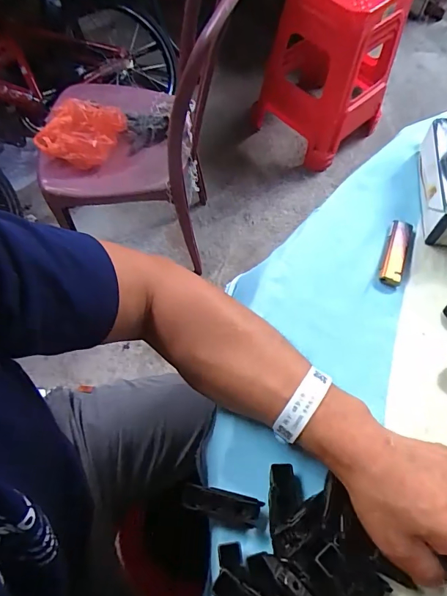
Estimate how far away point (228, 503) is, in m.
0.337
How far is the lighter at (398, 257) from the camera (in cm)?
44.2
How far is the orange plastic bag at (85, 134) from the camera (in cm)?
99.8
